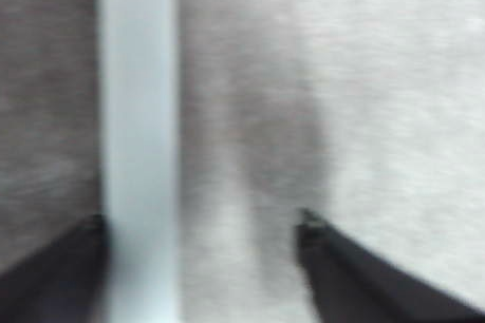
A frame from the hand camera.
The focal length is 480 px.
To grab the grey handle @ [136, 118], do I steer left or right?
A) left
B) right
A)

